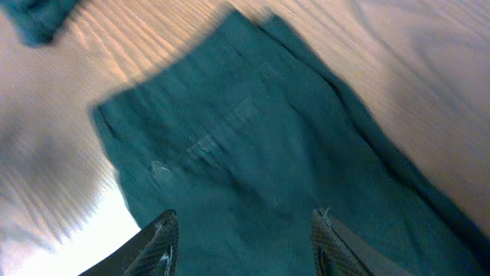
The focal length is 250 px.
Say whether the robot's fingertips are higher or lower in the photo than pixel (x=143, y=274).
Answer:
higher
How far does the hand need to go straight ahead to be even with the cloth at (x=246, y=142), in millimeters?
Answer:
162
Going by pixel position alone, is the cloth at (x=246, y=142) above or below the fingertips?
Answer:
above
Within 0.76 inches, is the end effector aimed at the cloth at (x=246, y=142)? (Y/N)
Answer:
N
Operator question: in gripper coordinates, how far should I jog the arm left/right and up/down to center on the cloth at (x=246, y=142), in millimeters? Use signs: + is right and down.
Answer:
2, 42
